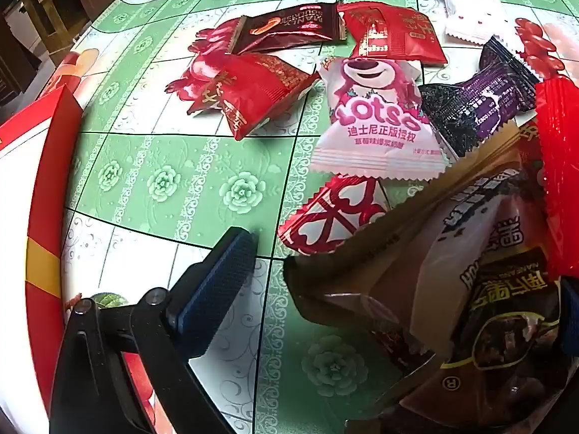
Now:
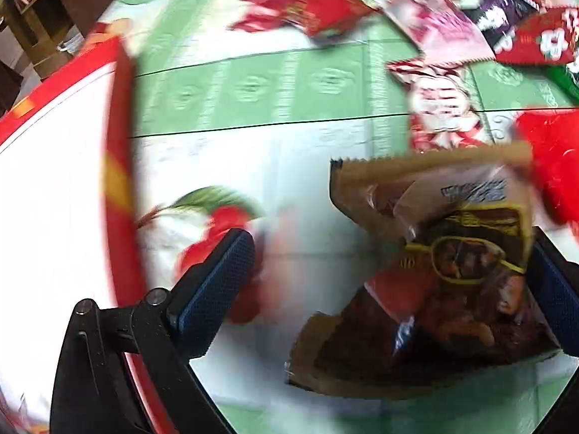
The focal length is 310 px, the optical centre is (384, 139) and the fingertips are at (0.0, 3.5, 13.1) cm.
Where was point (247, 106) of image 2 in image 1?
[155, 206]
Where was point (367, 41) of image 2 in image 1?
[299, 136]
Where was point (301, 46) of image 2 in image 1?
[224, 132]
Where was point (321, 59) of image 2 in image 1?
[240, 156]
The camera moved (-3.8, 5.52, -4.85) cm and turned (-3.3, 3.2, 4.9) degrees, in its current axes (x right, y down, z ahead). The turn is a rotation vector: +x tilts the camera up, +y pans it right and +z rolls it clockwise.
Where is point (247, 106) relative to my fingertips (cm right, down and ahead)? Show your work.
Same point in image 1: (155, 206)
Lens distortion: too large to triangulate
Depth by eye ≈ 16.3 cm
Right of the camera ≈ -7.8 cm
Down from the camera ≈ -1.9 cm
From the fingertips = (right, down, depth) − fingertips = (-7.8, -1.9, 16.3) − (0.0, 3.5, 13.1) = (-7.8, -5.4, 3.2) cm
If I closed now, would that point be between the fingertips? no
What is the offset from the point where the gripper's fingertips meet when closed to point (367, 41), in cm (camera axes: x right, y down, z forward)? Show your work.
Same point in image 1: (299, 136)
Lens distortion: small
Without the rotation = (299, 136) rotated by (3.3, -3.2, -4.9) degrees = (279, 126)
Shift in x = 279 − 367 = -88 px
Pixels from centre = 279 − 384 = -105 px
Depth = (focal length × move right − pixels from centre × move ahead) ÷ shift = (310 × (-3.8) − (-105) × (-4.85)) ÷ (-88) = (-1178 − 509.25) ÷ (-88) = -1687.25 ÷ (-88) = 19.2 cm
Right of the camera ≈ -1.1 cm
Down from the camera ≈ -6.3 cm
From the fingertips = (right, down, depth) − fingertips = (-1.1, -6.3, 19.2) − (0.0, 3.5, 13.1) = (-1.1, -9.8, 6.1) cm
If I closed now, would that point be between the fingertips? no
